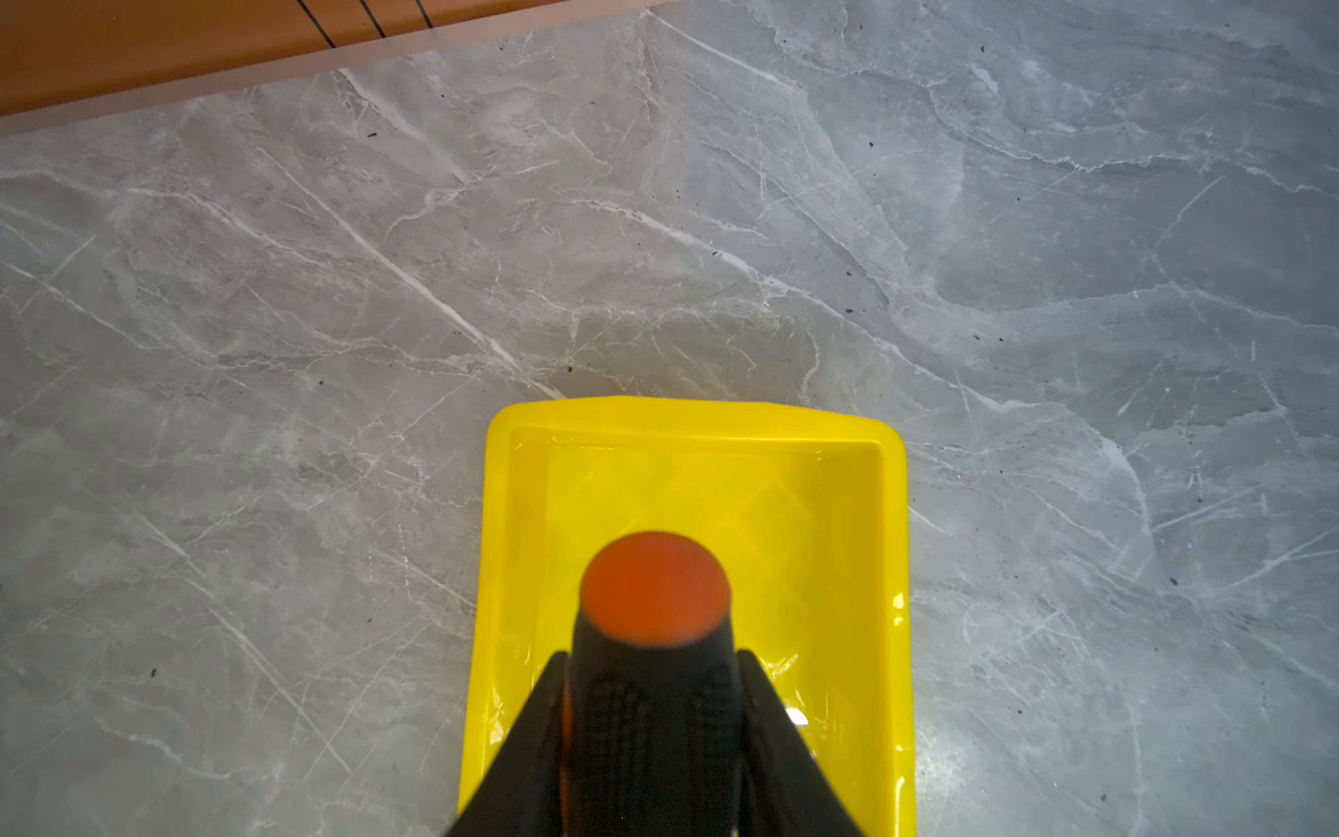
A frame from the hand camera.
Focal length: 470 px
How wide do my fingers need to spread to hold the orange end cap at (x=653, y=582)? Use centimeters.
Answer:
2.1 cm.
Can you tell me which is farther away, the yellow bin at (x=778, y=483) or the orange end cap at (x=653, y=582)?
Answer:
The yellow bin.
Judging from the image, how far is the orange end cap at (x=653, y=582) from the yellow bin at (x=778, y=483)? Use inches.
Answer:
8.4 in.
